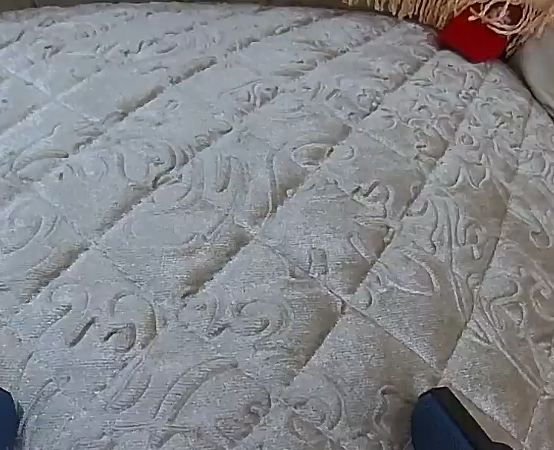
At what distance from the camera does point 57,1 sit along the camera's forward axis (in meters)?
0.231

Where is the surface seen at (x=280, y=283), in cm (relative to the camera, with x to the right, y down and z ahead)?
(0.1, 1.6, 13.2)

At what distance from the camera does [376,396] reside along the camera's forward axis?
11.4cm

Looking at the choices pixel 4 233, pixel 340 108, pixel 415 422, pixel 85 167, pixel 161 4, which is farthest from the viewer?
pixel 161 4

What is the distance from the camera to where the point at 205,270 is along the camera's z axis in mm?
131

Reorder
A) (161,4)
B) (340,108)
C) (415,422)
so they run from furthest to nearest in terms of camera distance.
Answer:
(161,4), (340,108), (415,422)

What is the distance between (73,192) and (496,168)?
170 mm

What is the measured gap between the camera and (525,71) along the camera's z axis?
277mm

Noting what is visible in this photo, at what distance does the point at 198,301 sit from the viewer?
12.5 cm

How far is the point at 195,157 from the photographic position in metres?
0.159

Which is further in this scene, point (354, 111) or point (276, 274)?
point (354, 111)

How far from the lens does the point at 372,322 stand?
12.8cm

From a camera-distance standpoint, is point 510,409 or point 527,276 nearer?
point 510,409

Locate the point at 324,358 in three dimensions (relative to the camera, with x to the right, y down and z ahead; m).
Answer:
(0.013, 0.034, 0.119)

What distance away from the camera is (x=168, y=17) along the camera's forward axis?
229 millimetres

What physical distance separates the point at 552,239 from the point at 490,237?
0.125ft

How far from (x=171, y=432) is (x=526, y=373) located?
106mm

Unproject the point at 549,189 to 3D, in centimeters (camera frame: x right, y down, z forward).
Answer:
(12.9, -1.9, 19.6)

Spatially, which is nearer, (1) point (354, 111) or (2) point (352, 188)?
(2) point (352, 188)

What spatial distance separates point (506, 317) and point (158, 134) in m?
0.134

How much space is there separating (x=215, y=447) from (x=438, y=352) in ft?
0.218

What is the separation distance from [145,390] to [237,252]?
0.048 metres

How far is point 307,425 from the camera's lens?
0.107 meters
